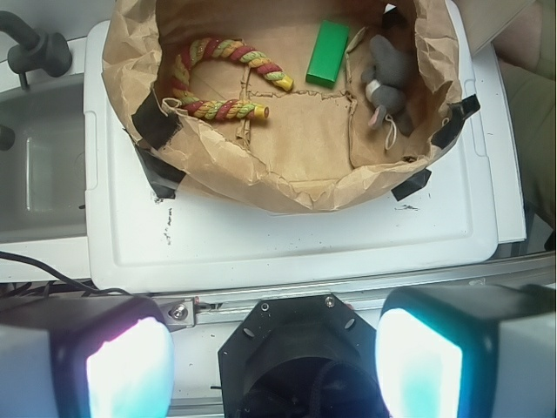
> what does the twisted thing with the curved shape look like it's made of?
it looks like it's made of braided rope or cord.
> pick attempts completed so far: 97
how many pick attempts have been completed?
97 pick attempts
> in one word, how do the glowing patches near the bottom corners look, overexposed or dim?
overexposed
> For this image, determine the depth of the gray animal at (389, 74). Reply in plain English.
The gray animal at (389, 74) sits 0.251 meters from the camera.
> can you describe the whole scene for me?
an open brown paper bag held with black tape sits on a white plastic surface, with a colorful twisted rope, a green block and a gray stuffed animal inside. there's a gray sink with a faucet off to the left and part of a person at the upper right. dark gripper hardware and two bright glowing parts show along the bottom.
